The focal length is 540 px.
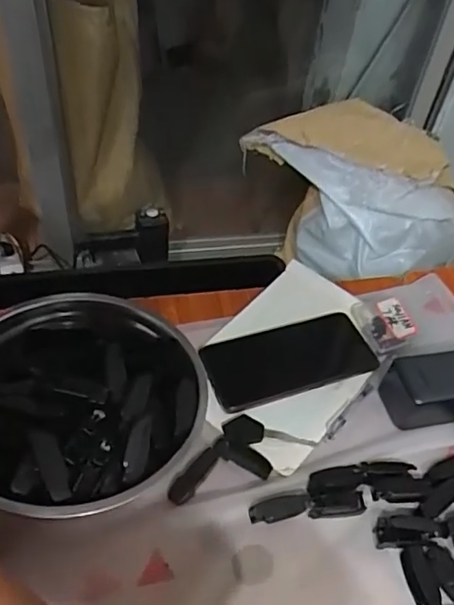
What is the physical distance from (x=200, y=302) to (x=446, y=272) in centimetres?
30.6

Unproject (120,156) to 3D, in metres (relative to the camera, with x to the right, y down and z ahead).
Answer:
(-0.245, -0.330, 1.320)

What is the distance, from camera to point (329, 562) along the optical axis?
398 mm

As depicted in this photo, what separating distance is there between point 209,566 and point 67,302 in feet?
0.835

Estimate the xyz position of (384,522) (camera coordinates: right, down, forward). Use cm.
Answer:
(12.8, 17.9, 41.5)

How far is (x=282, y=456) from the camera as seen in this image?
0.456 m

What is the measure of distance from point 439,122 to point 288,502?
109.4 cm

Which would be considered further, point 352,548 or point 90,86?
point 90,86

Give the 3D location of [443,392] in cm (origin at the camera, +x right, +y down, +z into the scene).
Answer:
(19.2, 8.1, 46.5)

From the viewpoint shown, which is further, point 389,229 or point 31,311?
point 389,229

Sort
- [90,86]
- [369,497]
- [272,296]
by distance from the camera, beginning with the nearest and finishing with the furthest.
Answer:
[369,497], [272,296], [90,86]

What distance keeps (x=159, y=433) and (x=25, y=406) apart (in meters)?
0.099

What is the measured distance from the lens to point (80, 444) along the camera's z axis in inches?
15.54

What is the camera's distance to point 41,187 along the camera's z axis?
4.898 feet

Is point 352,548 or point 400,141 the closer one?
point 352,548

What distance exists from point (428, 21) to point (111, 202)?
0.821 meters

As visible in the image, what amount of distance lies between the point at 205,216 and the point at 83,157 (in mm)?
324

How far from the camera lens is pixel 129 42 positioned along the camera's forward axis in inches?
43.29

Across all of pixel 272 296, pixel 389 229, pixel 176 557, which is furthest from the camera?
pixel 389 229

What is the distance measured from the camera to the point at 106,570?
38.2cm

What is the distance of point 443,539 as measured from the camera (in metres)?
0.420

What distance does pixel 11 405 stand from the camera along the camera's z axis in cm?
39.9

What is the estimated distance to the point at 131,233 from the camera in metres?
1.220
